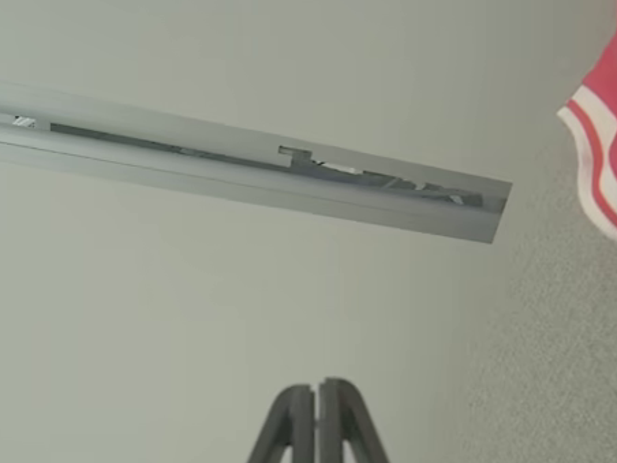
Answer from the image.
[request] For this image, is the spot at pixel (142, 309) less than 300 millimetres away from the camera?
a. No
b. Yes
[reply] a
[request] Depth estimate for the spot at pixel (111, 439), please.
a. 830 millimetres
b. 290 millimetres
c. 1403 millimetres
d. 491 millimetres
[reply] a
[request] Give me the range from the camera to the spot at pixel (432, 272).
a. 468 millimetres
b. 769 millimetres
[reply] b
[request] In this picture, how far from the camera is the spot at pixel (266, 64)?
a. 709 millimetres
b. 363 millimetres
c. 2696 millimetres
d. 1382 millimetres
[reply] a
